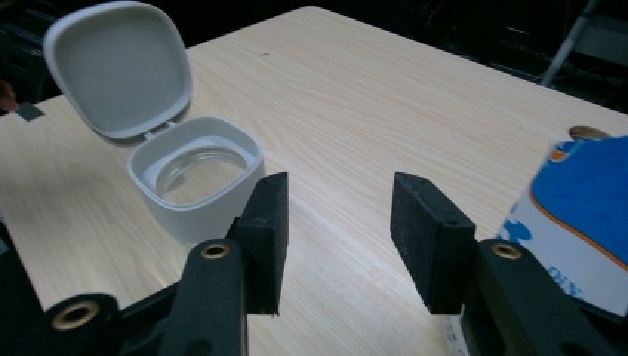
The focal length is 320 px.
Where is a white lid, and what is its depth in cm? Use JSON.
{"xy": [114, 48], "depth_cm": 18.8}
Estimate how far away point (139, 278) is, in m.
0.26
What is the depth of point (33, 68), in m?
0.20
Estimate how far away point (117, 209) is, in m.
0.30
